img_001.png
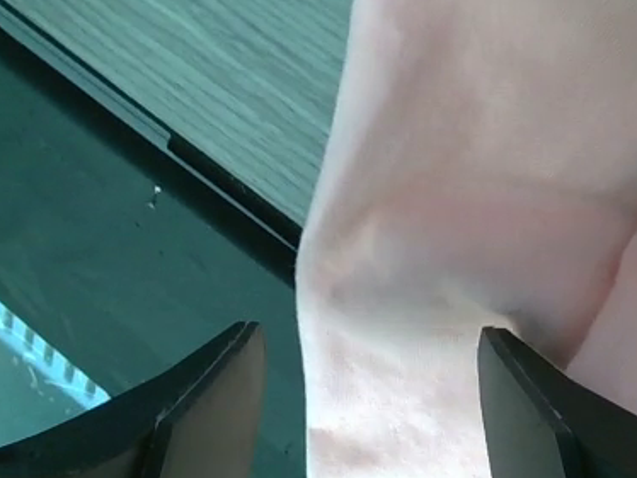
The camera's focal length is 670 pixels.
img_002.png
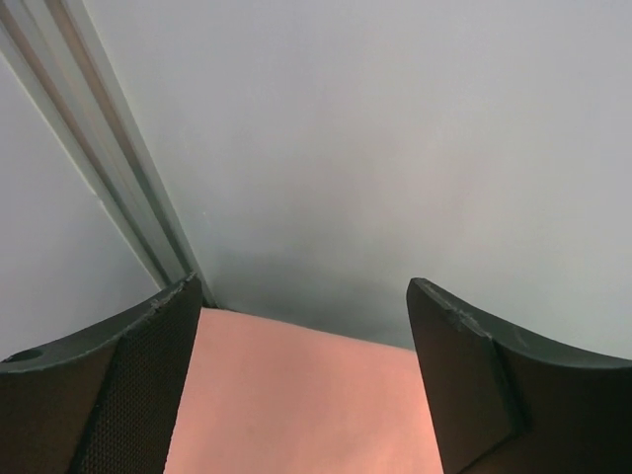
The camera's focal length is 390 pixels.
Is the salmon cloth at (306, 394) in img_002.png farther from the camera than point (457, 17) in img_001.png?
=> yes
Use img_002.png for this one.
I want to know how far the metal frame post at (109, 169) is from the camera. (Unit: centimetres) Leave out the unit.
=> 22.9
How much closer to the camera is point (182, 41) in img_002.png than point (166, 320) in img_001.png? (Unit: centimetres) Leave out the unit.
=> 4.9
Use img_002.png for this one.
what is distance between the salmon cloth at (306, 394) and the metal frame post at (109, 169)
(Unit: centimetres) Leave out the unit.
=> 18.4
